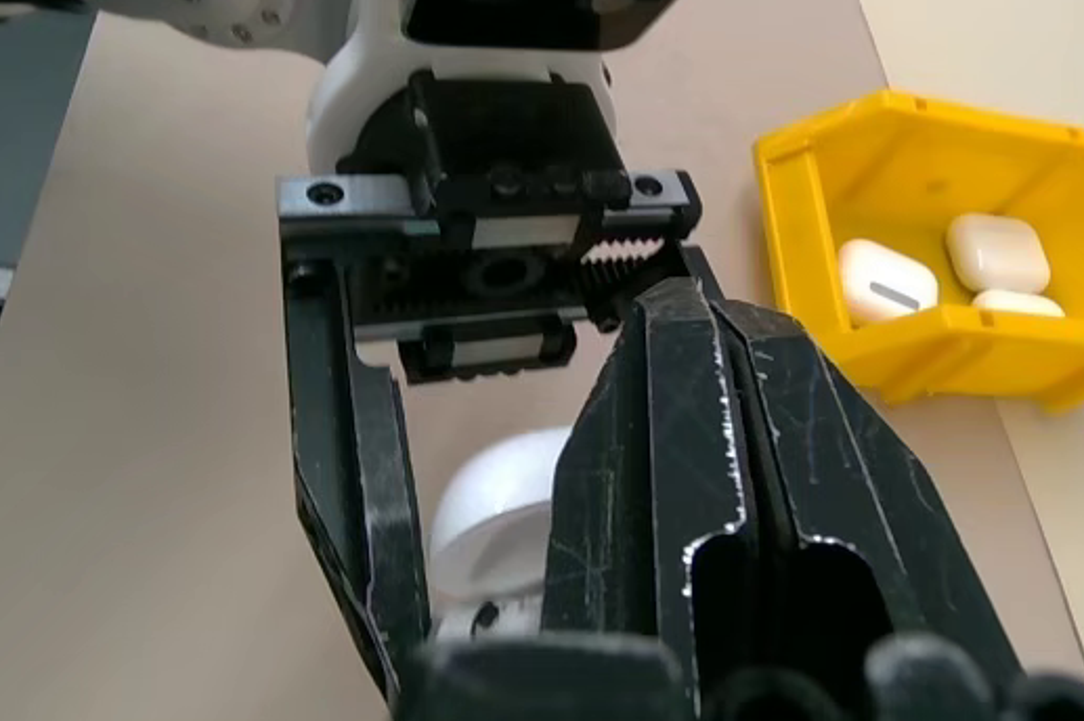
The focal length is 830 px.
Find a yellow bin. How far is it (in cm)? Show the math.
Pixel: (883, 166)
Edges: (981, 395), (995, 115)
Apparent size = √((995 - 981)² + (395 - 115)²) = 280 px
Actual size ≈ 12.6 cm
Depth = focal length · actual size / apparent size = 830 · 12.6 / 280 = 37.4 cm
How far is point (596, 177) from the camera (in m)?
0.145
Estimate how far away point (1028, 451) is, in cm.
37.8
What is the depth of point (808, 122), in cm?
36.5
